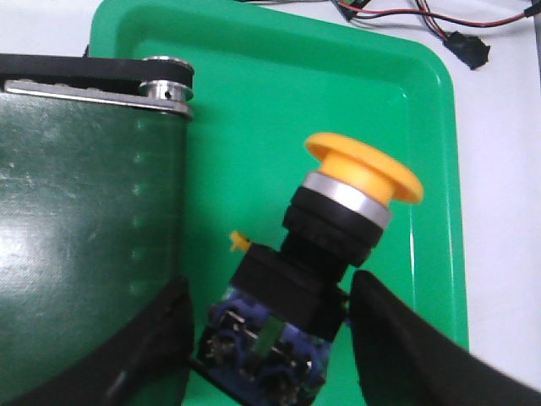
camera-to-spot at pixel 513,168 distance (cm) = 38.1
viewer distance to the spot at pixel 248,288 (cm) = 10.9
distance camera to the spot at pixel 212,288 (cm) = 27.0
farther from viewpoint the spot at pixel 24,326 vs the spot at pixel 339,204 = spot at pixel 24,326
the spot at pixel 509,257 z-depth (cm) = 36.3
